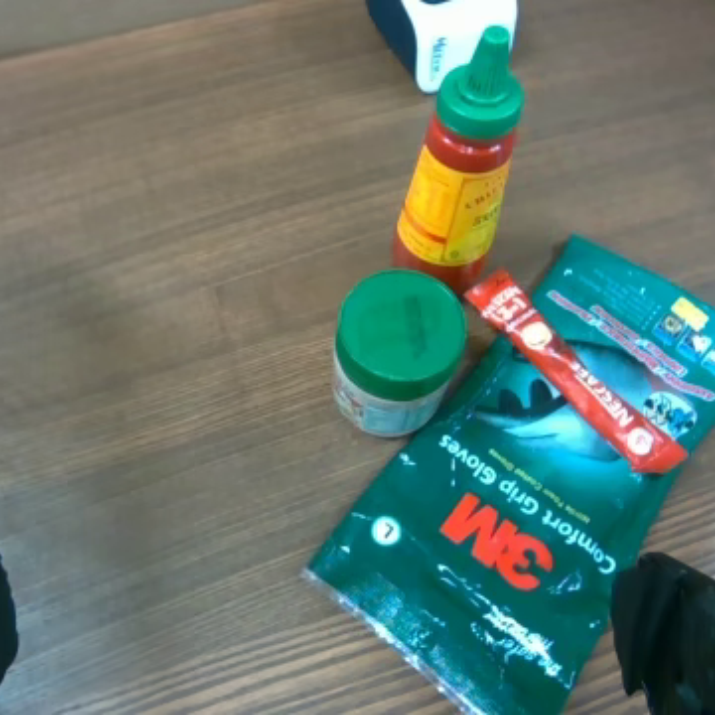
Prompt: How far is it from the fingertips to the red strip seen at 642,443, in mm? A rough figure will do.
Response: 331 mm

Prompt: Give the horizontal offset in the image from the fingertips to the green lid seen at 404,324. I need it in mm. A rough figure will do.
Response: right 41 mm

Prompt: The green pouch — left of the gripper or not?
Response: no

Prompt: How far laterally do the gripper fingers have to travel to be aligned with the bottle seen at 447,221, in mm? A rough figure will do.
Response: right 69 mm

Prompt: How far in the gripper's pointing direction does the green pouch lie beyond the fingertips, in mm? A rough figure will do.
Response: 191 mm

